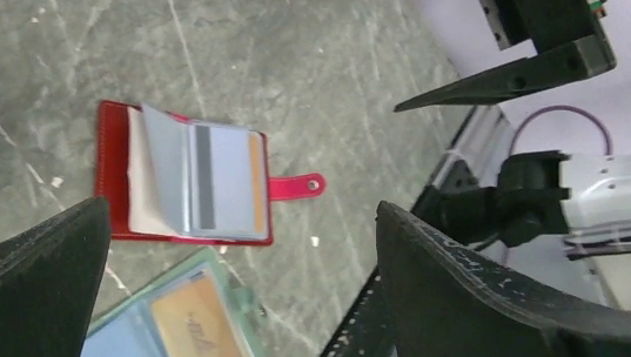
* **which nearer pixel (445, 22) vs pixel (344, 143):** pixel (344, 143)
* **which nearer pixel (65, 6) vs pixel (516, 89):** pixel (516, 89)
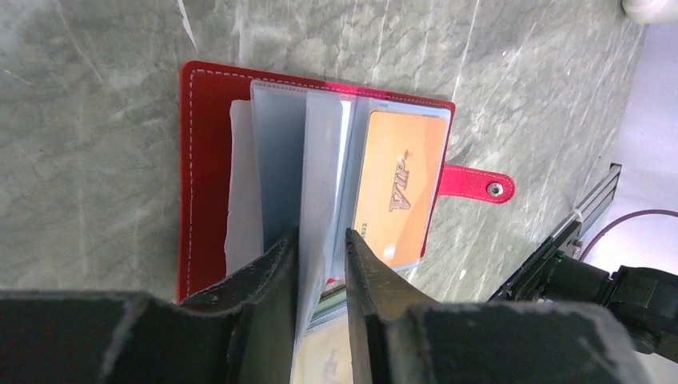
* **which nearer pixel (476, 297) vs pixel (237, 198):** pixel (237, 198)
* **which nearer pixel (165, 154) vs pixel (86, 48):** pixel (86, 48)
